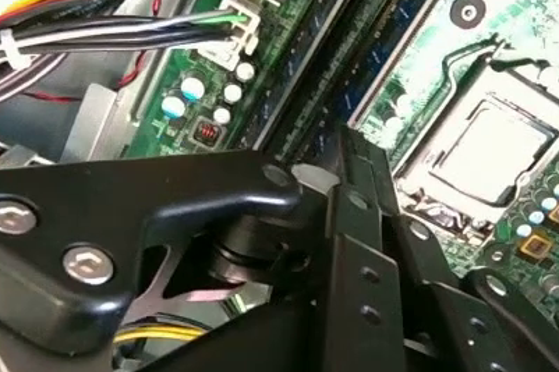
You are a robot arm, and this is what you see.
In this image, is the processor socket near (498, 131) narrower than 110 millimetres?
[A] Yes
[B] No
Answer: A
